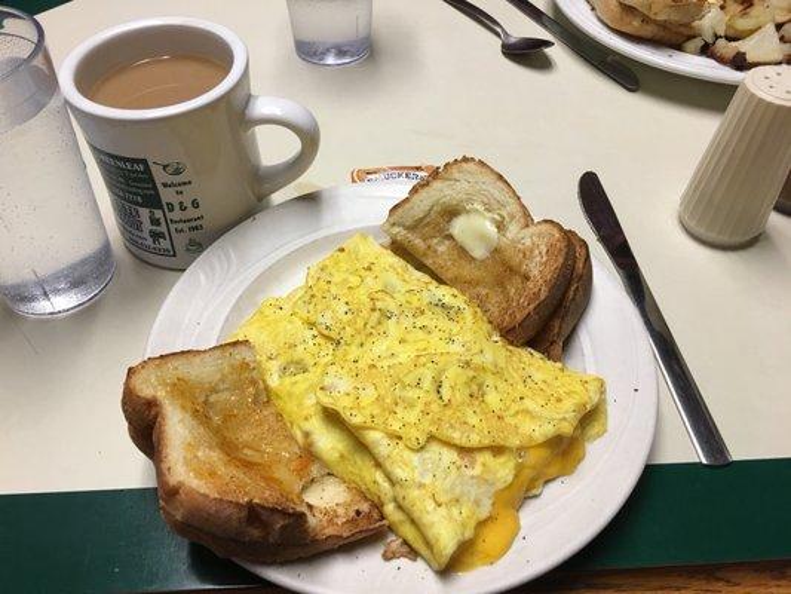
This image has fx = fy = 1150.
- the jelly packet longest visible dimension: 47 millimetres
- required jaw opening for the omelette: 90 millimetres
- the white ceramic mug near (181, 141) grip opening: 95 millimetres
- 3D distance between the jelly packet near (392, 173) and the white ceramic mug near (181, 141): 155 millimetres
